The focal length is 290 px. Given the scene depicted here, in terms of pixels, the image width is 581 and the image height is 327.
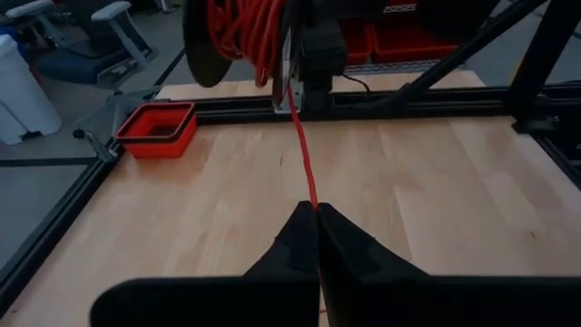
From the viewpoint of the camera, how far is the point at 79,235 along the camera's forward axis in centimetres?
41.2

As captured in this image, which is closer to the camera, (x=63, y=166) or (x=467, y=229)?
(x=467, y=229)

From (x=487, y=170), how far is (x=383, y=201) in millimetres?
171

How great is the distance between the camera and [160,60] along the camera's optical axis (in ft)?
9.389

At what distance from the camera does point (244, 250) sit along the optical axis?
372mm

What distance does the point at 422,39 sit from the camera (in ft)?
5.773

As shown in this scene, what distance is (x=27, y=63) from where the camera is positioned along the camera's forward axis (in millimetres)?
1912

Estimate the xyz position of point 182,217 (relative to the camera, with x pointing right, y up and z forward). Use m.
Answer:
(-0.158, -0.074, 0.420)

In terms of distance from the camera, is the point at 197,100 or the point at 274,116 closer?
the point at 274,116

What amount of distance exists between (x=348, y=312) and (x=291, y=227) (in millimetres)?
26

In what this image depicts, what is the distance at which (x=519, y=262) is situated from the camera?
1.071ft

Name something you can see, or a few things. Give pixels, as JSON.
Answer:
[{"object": "cord", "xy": [314, 203]}, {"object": "strand", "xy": [304, 152]}]

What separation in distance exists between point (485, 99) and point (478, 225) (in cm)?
30.2

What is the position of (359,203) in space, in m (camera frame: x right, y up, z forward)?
(0.093, -0.053, 0.411)

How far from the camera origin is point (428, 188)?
419mm

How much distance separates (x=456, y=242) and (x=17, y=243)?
187.1cm

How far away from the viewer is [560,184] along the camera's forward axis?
0.402 m

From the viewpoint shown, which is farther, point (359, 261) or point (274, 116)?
point (274, 116)
